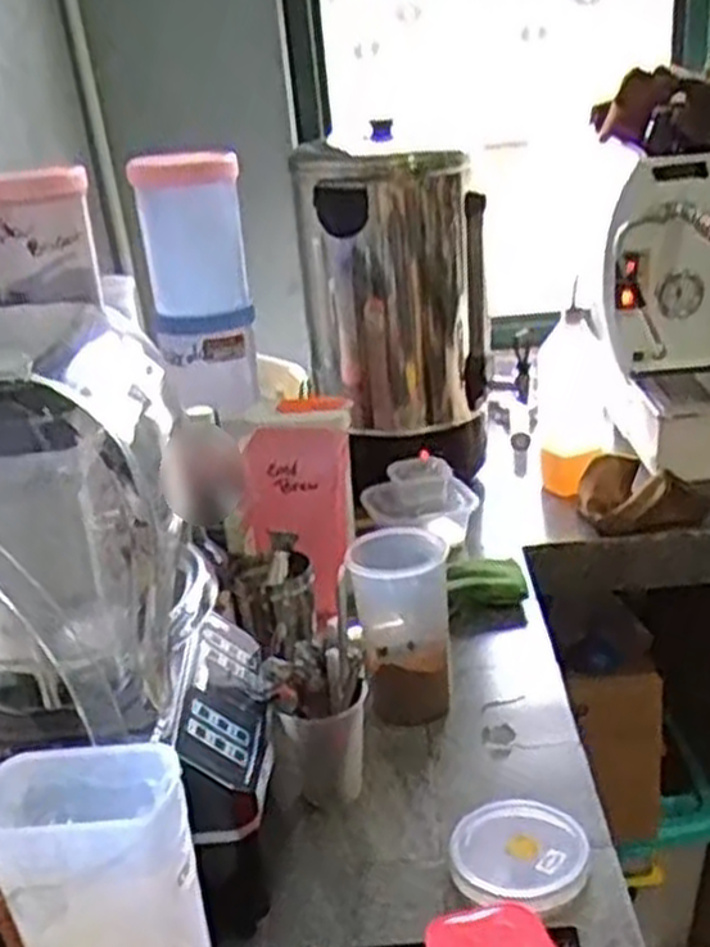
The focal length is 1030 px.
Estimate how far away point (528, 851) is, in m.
0.871
